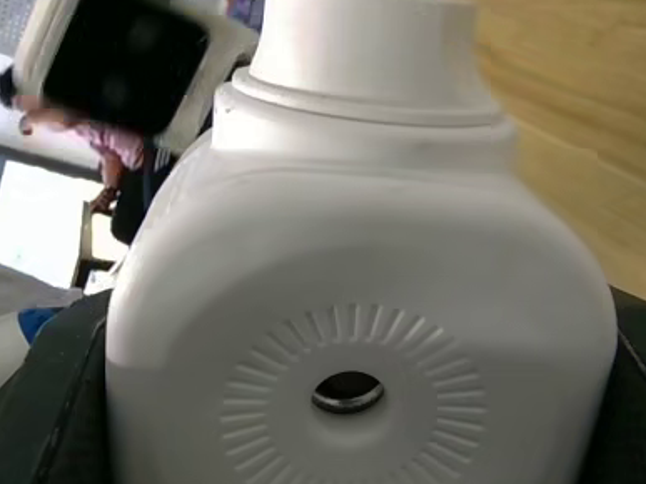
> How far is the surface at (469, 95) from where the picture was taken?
73 mm
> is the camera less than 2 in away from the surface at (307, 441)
no
